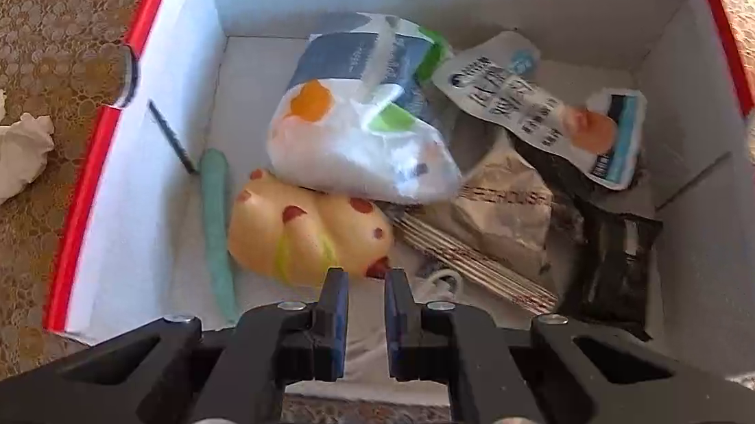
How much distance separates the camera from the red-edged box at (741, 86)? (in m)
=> 0.190m
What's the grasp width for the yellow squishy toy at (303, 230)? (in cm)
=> 4.4cm
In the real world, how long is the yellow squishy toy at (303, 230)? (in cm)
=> 7.2cm
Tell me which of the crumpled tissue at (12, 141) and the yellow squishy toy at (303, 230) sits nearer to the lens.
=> the yellow squishy toy
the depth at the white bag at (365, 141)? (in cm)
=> 21.5cm
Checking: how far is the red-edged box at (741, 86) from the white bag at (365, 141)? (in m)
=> 0.179m
